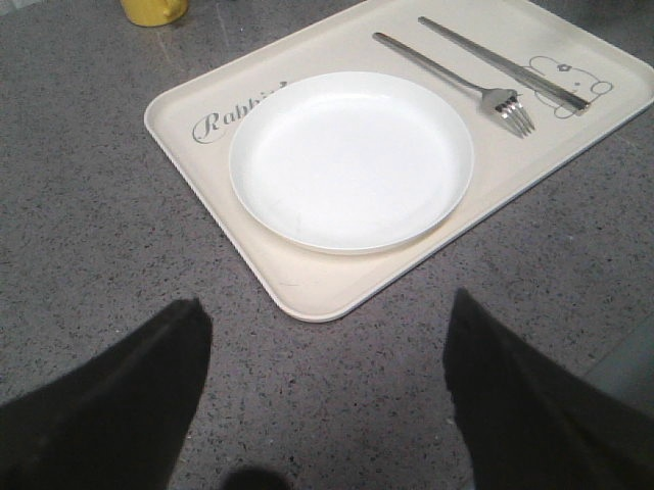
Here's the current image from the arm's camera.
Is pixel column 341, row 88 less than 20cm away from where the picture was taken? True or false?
false
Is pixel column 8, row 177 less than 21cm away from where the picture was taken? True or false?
false
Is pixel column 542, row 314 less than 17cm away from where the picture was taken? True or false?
false
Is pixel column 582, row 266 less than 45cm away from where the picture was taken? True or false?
true
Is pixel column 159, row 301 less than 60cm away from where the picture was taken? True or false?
true
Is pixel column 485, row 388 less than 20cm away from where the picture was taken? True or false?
true
